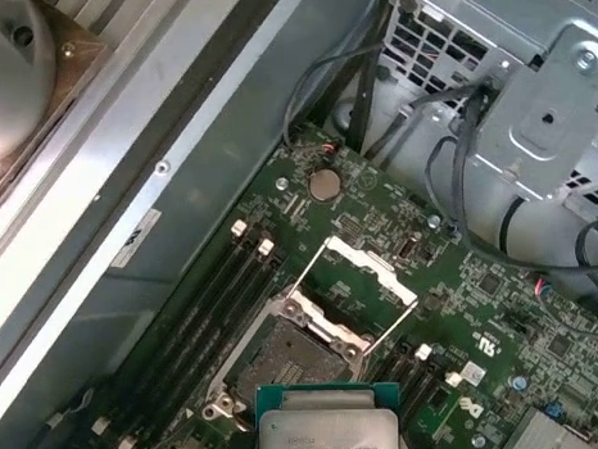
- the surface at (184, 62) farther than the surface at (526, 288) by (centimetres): 5
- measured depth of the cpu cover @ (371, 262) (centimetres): 32
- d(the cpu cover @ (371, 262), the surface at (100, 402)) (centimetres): 19
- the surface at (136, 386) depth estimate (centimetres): 32
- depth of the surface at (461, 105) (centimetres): 33
